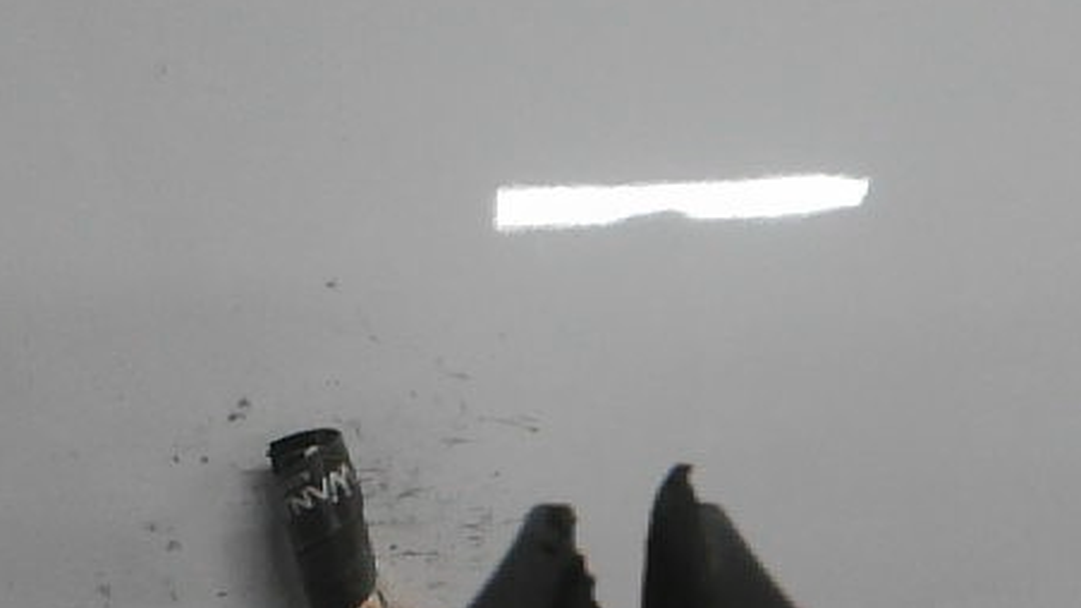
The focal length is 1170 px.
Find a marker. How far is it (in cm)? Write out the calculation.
Pixel: (312, 465)
Opposite edges: (301, 582), (373, 564)
Size in pixels = √((373 − 301)² + (582 − 564)²) = 74 px
True size ≈ 1.8 cm
Depth = focal length × true size / size in pixels = 1170 × 1.8 / 74 = 28.5 cm
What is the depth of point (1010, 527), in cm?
36.3
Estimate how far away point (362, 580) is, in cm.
30.6
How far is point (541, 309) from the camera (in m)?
0.334
